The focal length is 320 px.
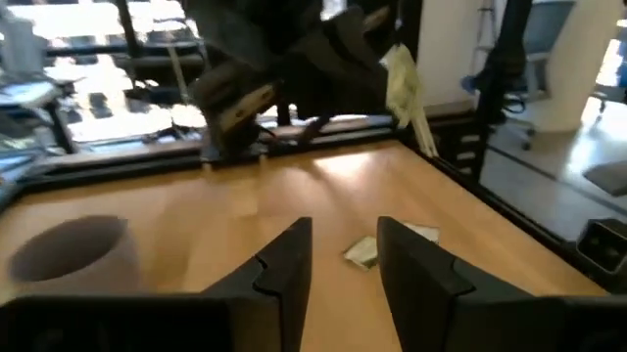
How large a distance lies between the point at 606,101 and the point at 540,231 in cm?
305.8

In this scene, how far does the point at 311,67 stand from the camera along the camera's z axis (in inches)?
8.08

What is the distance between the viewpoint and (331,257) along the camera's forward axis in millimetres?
391

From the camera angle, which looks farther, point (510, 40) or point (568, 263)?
point (510, 40)

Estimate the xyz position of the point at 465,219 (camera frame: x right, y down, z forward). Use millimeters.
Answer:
(213, 57, 450)

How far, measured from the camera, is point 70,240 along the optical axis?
0.294 m

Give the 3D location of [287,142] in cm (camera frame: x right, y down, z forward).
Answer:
(-6.1, -7.8, 66.8)

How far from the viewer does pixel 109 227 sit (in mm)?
305

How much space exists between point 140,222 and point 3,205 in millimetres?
247

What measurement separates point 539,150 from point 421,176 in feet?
8.336

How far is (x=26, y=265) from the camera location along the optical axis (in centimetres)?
27.0

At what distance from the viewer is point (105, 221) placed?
0.304 metres

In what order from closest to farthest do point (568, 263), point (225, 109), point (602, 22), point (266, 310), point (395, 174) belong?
1. point (266, 310)
2. point (225, 109)
3. point (568, 263)
4. point (395, 174)
5. point (602, 22)

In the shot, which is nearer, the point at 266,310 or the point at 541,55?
the point at 266,310

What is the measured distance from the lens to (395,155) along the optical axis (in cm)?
65.3

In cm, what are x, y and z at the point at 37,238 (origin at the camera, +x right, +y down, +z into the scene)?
(-25.0, 5.3, 28.2)

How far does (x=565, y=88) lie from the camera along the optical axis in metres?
2.578

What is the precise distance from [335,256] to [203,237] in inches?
7.26

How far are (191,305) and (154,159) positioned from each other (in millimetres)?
673

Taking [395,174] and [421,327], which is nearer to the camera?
[421,327]

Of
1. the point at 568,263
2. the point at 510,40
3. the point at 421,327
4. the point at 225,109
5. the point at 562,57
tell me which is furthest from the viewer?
the point at 562,57

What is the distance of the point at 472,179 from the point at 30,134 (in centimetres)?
274.7

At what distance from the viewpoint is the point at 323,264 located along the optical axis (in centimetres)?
38.1
